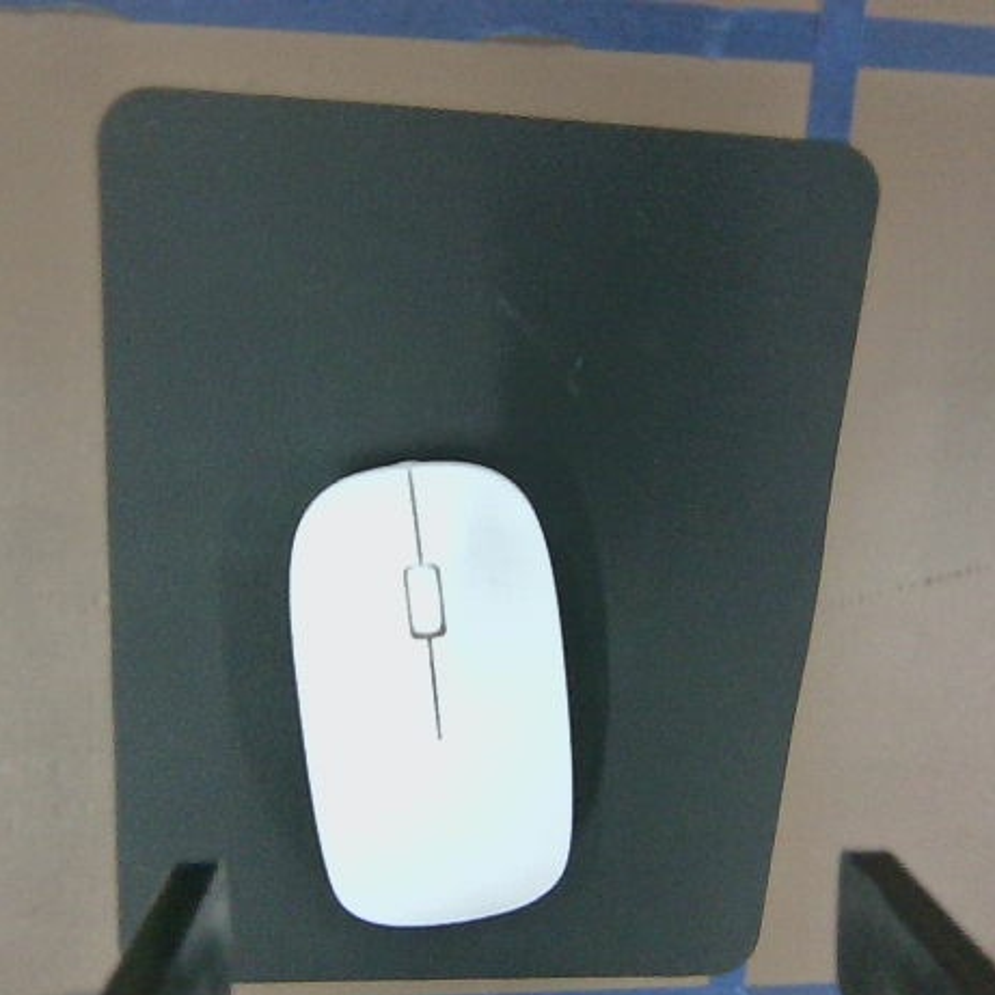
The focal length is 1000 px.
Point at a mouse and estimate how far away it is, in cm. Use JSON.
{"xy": [426, 624], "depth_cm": 22.7}
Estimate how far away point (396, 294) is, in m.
0.230
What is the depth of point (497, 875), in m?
0.248
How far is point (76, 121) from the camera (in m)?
0.214
